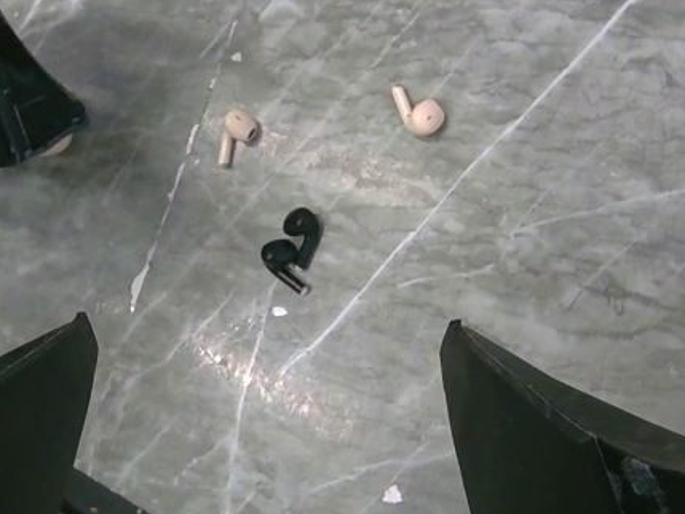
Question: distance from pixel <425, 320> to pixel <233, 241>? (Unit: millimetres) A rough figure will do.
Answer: 110 mm.

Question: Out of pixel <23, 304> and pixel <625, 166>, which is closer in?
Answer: Pixel <625, 166>.

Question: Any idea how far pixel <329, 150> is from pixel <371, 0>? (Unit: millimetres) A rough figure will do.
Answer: 81 mm.

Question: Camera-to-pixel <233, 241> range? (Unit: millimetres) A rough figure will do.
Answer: 338 mm.

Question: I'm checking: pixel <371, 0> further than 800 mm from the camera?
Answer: No.

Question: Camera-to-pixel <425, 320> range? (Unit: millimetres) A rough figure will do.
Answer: 310 mm.

